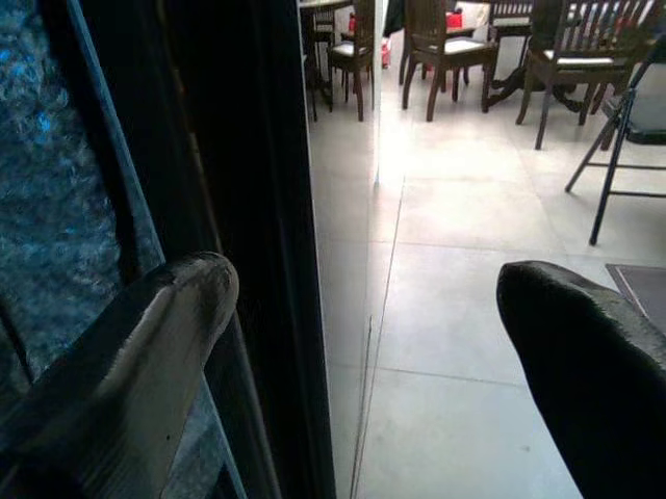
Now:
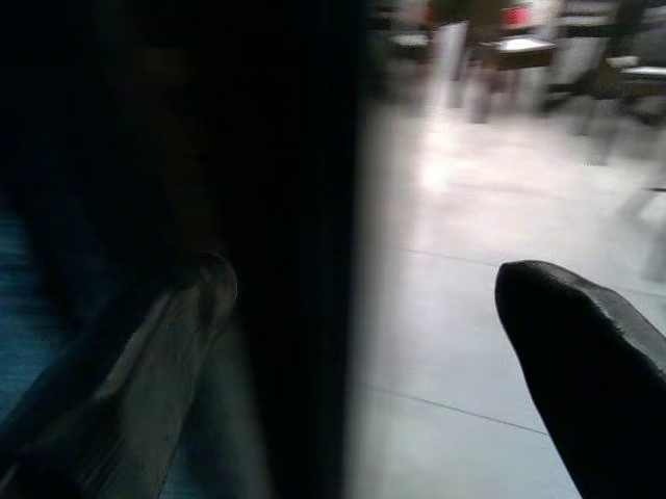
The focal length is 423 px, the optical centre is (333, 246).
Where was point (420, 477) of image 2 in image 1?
[403, 436]
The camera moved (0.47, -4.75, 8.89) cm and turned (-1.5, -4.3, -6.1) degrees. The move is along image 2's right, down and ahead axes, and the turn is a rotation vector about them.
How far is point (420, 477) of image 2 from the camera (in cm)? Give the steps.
Match in image 1: (403, 436)
Lens distortion: small
With the camera's turn undone = (403, 436) rotated by (1.5, 4.3, 6.1) degrees = (415, 433)
Shift in y = 433 - 477 = -44 px
Pixels from centre = 433 - 246 = 187 px
Depth = (focal length · move down - pixels from centre · move ahead) / shift = (423 · (-4.75) - 187 · 8.89) / (-44) = (-2009.25 - 1662.43) / (-44) = -3671.68 / (-44) = 83.4 cm
